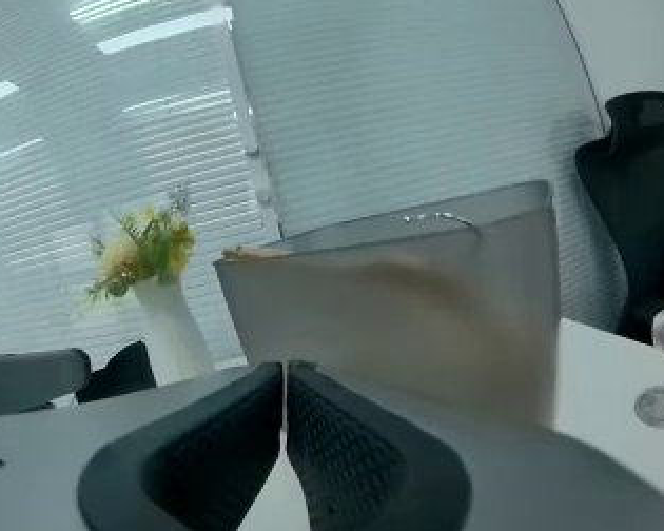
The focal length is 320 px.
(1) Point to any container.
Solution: <426, 302>
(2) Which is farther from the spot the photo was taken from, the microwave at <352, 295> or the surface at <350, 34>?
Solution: I can't tell, because I don't see any microwave.
